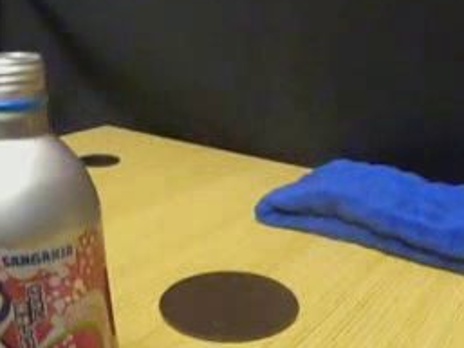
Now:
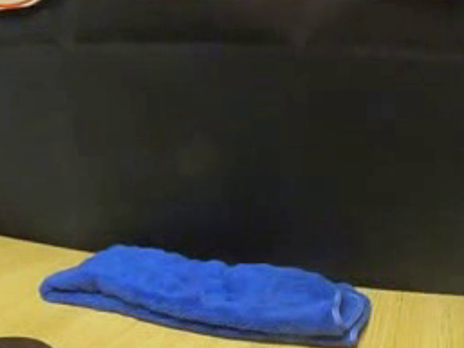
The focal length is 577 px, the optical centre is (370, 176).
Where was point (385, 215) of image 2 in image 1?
out of view
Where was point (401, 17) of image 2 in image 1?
out of view
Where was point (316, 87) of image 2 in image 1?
out of view
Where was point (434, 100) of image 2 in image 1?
out of view
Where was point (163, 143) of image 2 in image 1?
[417, 48]
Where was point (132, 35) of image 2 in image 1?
out of view
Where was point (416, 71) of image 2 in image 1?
out of view
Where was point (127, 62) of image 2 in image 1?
out of view
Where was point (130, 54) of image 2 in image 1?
out of view
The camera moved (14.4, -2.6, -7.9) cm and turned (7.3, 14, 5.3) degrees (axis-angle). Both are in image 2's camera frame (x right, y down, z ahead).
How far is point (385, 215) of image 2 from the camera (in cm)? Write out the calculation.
Match in image 1: out of view, so can't triangulate
Estimated depth ≈ 61.8 cm
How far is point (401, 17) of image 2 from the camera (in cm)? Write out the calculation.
Match in image 1: out of view, so can't triangulate
Estimated depth ≈ 55.4 cm
